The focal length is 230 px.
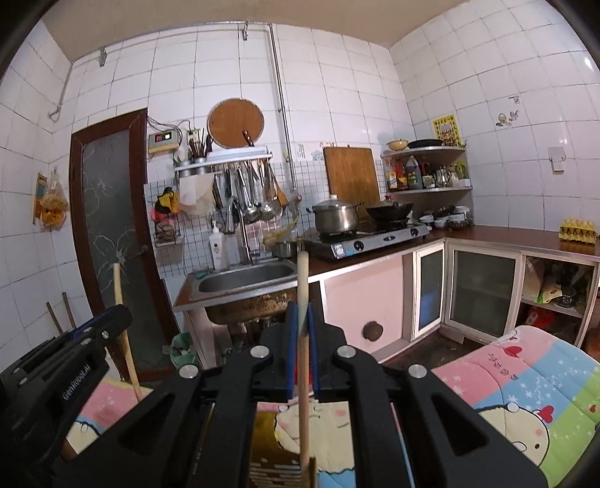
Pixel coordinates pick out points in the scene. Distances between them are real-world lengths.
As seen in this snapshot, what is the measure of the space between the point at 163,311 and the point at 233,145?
3.763 feet

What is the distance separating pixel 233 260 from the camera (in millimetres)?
1368

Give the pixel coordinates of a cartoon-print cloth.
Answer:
[525,395]

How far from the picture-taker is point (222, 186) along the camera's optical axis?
4.176 feet

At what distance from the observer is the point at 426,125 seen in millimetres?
1708

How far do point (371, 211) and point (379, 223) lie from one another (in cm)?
9.3

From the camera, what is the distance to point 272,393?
0.06m

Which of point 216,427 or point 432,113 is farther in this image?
point 432,113

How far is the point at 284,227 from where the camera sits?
1443mm

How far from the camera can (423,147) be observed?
1460mm

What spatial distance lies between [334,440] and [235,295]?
0.68 m

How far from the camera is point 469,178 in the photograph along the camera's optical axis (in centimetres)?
145.7

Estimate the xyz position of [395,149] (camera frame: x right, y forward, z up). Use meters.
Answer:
(0.751, 1.606, 0.768)

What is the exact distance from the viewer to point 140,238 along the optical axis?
3.841 ft

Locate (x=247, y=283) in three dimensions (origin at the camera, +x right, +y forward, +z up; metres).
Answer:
(-0.233, 0.981, -0.161)

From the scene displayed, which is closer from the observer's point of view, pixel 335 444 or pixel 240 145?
pixel 335 444

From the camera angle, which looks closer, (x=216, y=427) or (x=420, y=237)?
(x=216, y=427)

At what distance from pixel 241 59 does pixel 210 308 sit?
1.67 metres

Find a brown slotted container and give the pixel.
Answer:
(275,466)
